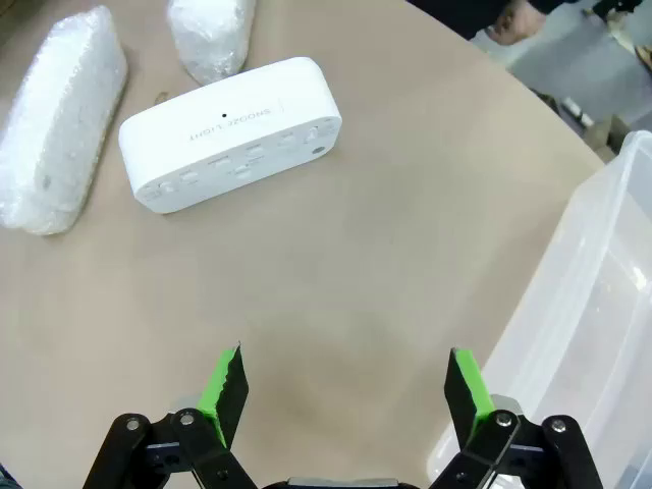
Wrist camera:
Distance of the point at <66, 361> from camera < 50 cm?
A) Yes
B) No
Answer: A
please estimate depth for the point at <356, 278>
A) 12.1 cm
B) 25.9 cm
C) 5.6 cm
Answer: B
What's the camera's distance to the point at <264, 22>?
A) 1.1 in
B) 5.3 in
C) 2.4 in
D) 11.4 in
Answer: D
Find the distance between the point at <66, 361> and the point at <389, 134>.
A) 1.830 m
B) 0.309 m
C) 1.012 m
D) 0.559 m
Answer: B
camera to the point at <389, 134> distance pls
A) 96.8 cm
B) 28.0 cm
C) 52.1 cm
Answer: B
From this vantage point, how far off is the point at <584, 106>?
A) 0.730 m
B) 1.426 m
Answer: B
